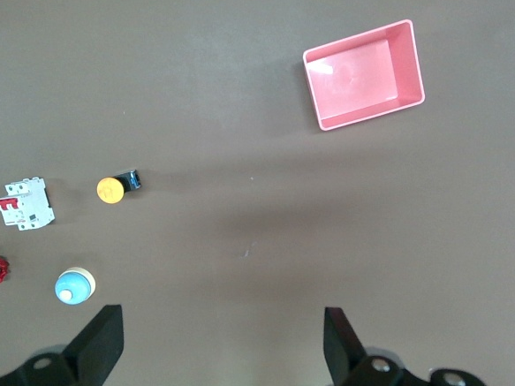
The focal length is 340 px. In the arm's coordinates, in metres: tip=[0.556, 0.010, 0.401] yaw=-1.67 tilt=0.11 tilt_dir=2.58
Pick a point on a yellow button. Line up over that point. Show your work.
Yellow button: pixel (109, 189)
Where the gripper would land: (252, 174)
Error right in the picture ≈ -0.206 m
Error up in the picture ≈ -0.007 m
Picture right, in the arm's axes = (cos(yaw), sin(yaw)) = (cos(-1.67), sin(-1.67)) = (-0.099, -0.995)
Picture up, in the arm's axes = (-sin(yaw), cos(yaw)) = (0.995, -0.099)
Move = error right × picture right + error up × picture up = -0.206 × (-0.099, -0.995) + (-0.007) × (0.995, -0.099) = (0.013, 0.206) m
Goal = tip + move = (0.556, 0.010) + (0.013, 0.206) = (0.569, 0.216) m
Distance to move = √(0.013² + 0.206²) = 0.206 m
Lined up before the move (within 0.02 m)? 0.206 ≥ 0.02, so no
